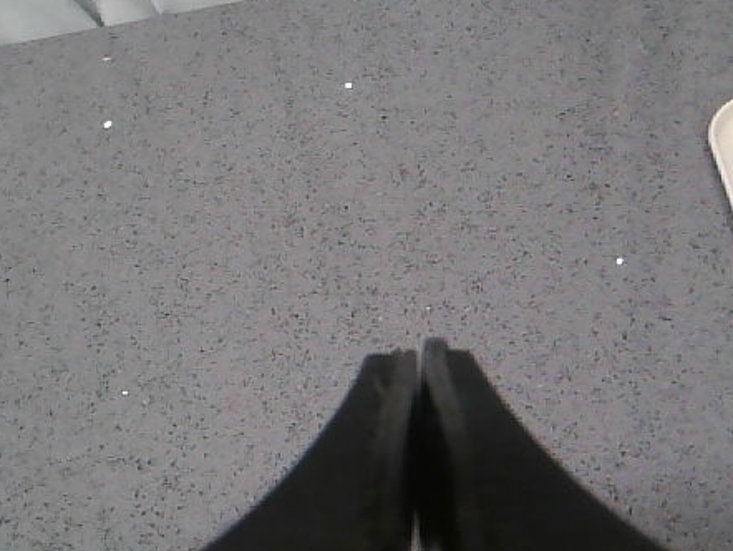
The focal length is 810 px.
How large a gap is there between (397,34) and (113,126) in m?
0.224

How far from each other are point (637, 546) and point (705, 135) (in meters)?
0.466

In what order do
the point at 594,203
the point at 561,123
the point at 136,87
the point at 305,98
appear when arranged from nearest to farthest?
the point at 594,203 < the point at 561,123 < the point at 305,98 < the point at 136,87

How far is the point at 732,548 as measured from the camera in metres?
0.366

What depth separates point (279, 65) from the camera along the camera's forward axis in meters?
0.611

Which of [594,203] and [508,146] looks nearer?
[594,203]

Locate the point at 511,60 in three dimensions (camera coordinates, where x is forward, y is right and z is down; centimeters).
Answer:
(55.7, 10.1, -15.0)

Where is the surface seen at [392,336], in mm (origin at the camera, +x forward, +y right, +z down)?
(467, 15, 34)

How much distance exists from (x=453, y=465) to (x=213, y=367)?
414 mm

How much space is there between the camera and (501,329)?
0.451m

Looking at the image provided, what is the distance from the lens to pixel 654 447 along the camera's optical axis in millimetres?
397

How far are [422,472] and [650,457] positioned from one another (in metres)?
0.319

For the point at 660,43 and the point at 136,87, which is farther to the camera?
the point at 136,87

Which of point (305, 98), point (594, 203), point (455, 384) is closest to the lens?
point (455, 384)

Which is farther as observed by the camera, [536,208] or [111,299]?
[111,299]

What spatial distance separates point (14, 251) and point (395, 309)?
0.915ft

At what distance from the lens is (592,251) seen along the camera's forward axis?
1.513 ft

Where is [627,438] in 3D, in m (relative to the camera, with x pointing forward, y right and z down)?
(0.402, 0.129, 0.080)

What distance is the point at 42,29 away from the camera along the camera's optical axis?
2.275 ft

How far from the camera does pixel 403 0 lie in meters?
0.616

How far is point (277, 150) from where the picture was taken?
22.27 inches

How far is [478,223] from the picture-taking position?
0.492 meters

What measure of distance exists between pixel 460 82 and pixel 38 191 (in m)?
0.312
